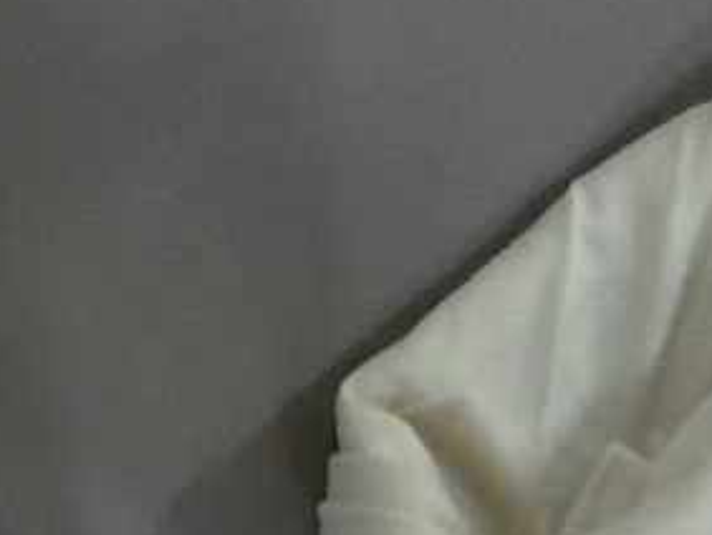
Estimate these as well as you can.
[request] Not the pixel distance, the real one: how far is point (150, 92) from point (690, 301)? Tell me briefly.
[reply] About 9.8 cm.
[request] Point (397, 286) is how far from the camera? Answer in a sentence.
[reply] I'd say 19.2 cm.
[request] From where the camera sits, does point (210, 198) lie nearer than point (690, 301)?
[reply] yes
[request] Which is the more distant of point (551, 478) and point (150, 92)? Answer in a sentence.
[reply] Point (551, 478) is further.
[request] Say the depth of point (412, 107). Answer in a sentence.
[reply] I'd say 18.7 cm.
